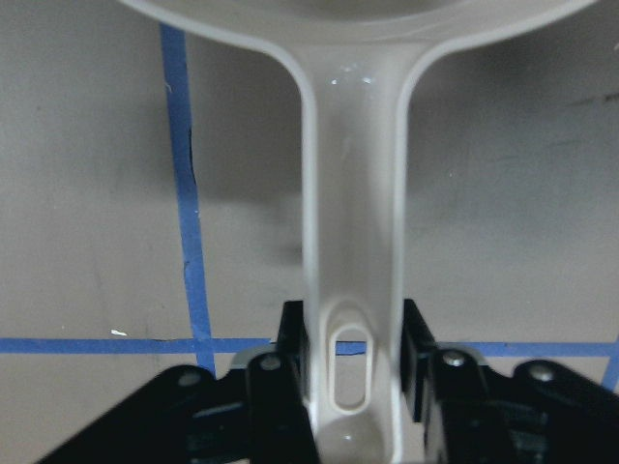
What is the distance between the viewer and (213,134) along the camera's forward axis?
0.204 metres

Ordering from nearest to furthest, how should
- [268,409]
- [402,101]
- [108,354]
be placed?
[268,409] → [402,101] → [108,354]

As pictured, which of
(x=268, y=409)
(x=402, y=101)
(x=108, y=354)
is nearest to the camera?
(x=268, y=409)

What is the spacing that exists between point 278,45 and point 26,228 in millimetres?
156

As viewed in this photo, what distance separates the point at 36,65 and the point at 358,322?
0.171 m

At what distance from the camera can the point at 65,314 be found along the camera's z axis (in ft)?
0.779

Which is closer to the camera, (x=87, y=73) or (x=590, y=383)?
(x=590, y=383)

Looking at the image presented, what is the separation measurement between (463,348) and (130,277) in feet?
0.574

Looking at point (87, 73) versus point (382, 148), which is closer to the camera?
point (382, 148)

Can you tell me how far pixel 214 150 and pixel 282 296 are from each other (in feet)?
0.271

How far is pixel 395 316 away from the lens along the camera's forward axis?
147 mm

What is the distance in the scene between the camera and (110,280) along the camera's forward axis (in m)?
0.231

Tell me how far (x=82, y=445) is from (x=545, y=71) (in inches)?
8.37

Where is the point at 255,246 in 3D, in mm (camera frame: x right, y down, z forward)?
(-30, 8, 225)

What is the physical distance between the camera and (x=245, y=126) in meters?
0.203

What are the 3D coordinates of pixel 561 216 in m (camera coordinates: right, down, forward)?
(0.121, -0.007, 0.223)

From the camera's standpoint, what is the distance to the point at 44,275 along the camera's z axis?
22.8 centimetres

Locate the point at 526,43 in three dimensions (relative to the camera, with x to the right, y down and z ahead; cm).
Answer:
(8.9, -7.9, 19.2)

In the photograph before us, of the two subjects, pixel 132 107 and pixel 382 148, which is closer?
pixel 382 148

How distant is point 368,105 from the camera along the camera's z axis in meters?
0.160

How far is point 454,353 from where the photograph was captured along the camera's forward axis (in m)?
0.114

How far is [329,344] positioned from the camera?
0.163 m

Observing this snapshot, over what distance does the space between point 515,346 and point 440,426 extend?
0.188 m
